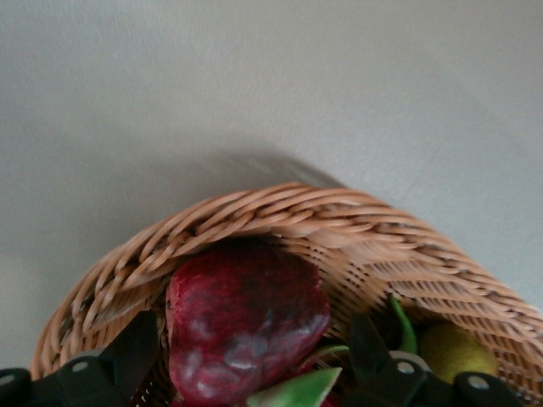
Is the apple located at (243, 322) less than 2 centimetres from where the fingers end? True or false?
False.

